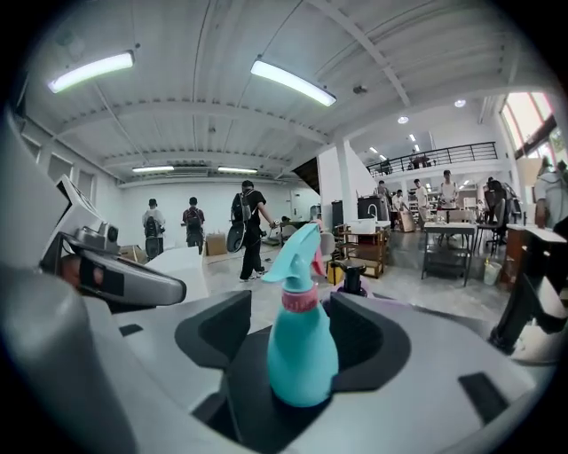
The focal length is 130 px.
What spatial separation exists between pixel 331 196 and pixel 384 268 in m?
2.265

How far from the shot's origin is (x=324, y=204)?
351.3 centimetres

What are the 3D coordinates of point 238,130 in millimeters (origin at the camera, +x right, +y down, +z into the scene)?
(-1031, -2070, 2421)

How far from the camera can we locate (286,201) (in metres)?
5.295

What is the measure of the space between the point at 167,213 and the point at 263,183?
11.702 feet

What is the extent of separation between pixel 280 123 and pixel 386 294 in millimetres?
3229

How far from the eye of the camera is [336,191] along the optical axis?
357.2 centimetres

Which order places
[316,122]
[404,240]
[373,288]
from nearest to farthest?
[373,288], [404,240], [316,122]

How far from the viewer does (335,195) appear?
3.569m

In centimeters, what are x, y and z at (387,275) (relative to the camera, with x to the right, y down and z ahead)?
(156.2, 74.5, 172.9)

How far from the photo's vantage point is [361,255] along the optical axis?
2375mm

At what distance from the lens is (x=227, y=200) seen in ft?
14.711

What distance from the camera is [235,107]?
68.39 inches

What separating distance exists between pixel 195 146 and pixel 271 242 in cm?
400.1

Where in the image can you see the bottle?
(301, 345)

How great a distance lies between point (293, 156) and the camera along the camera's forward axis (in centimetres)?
395.6

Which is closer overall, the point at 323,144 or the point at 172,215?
the point at 323,144

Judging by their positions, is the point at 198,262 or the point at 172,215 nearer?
the point at 198,262
